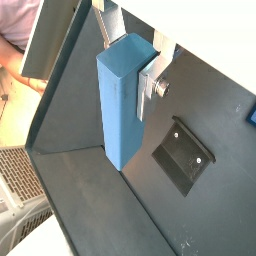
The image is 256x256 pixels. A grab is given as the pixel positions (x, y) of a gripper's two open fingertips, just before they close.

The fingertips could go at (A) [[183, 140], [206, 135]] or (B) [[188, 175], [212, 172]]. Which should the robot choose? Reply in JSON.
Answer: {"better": "A", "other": "misses"}

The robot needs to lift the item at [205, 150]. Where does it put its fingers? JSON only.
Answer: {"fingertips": [[190, 142], [198, 131]]}

